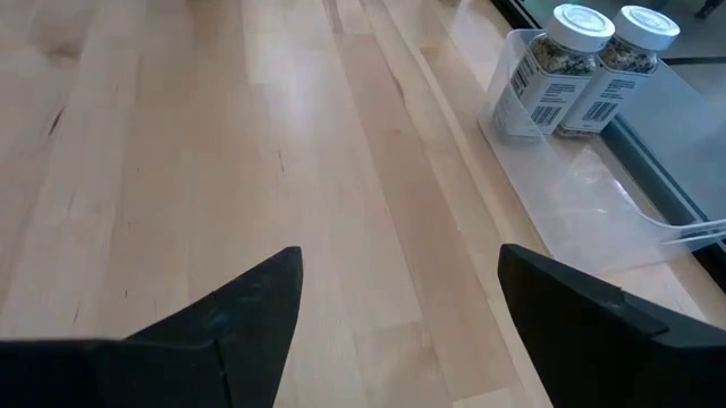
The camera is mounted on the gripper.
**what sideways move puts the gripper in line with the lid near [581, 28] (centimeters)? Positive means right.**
+14.1

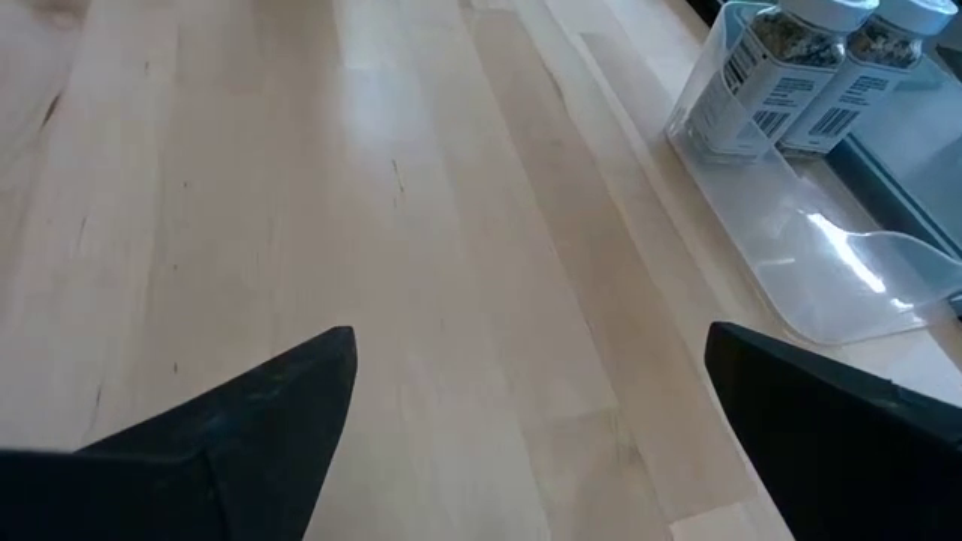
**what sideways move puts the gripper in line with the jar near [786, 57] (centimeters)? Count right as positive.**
+15.2

